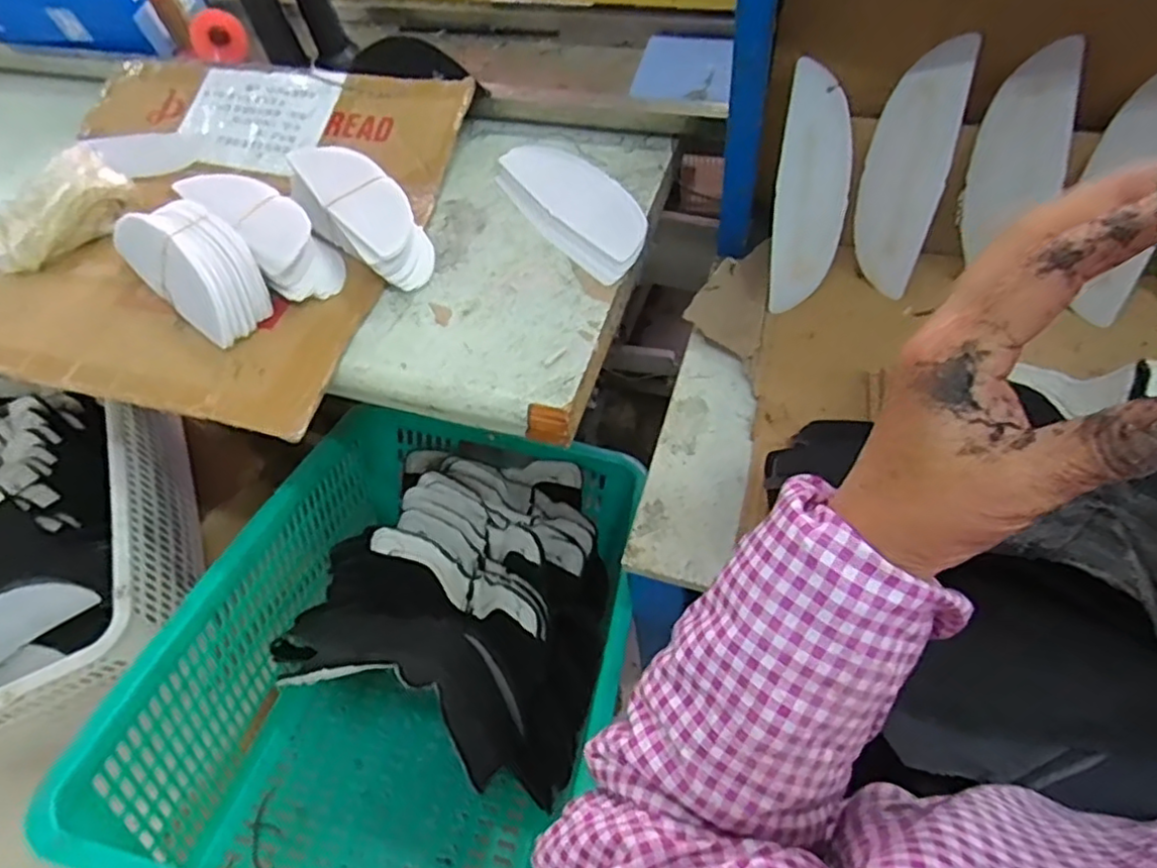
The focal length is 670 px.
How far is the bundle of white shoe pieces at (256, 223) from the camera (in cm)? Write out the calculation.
Endpoints: (210, 173), (333, 296)
True size ~ 18.5 cm
Size in the image = sqrt((333 - 210)**2 + (296 - 173)**2) = 174 px
Distance = focal length * true size / size in the image = 670 * 18.5 / 174 = 71.2 cm
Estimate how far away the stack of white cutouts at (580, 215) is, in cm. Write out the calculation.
Endpoints: (508, 150), (637, 260)
True size ~ 18.1 cm
Size in the image = sqrt((637 - 508)**2 + (260 - 150)**2) = 170 px
Distance = focal length * true size / size in the image = 670 * 18.1 / 170 = 71.3 cm
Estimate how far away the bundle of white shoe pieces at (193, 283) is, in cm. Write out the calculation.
Endpoints: (128, 213), (251, 334)
True size ~ 17.6 cm
Size in the image = sqrt((251 - 128)**2 + (334 - 213)**2) = 173 px
Distance = focal length * true size / size in the image = 670 * 17.6 / 173 = 68.2 cm
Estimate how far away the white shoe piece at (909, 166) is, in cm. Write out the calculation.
Endpoints: (961, 34), (882, 295)
True size ~ 25.6 cm
Size in the image = sqrt((961 - 882)**2 + (295 - 34)**2) = 273 px
Distance = focal length * true size / size in the image = 670 * 25.6 / 273 = 62.8 cm
